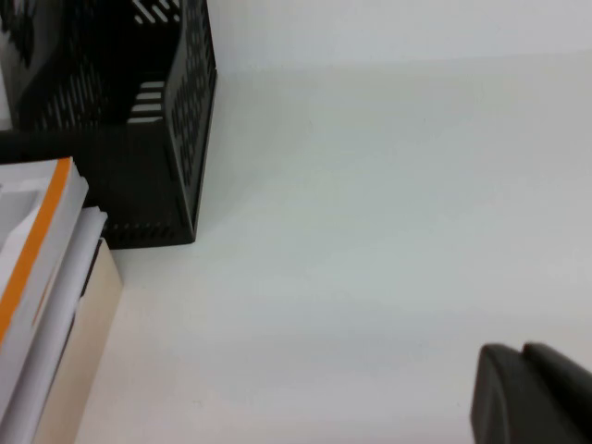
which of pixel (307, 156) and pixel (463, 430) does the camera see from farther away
It's pixel (307, 156).
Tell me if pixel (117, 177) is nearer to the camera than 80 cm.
Yes
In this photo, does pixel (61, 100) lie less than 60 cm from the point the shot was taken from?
Yes
